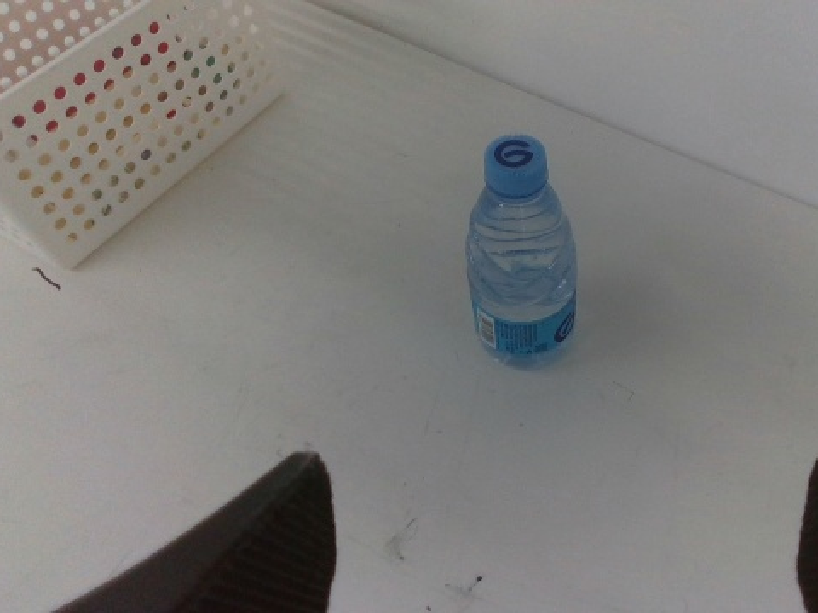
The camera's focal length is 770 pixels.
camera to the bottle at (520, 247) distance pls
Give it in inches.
15.9 in from the camera.
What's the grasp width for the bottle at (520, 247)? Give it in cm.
Just about 6.0 cm.
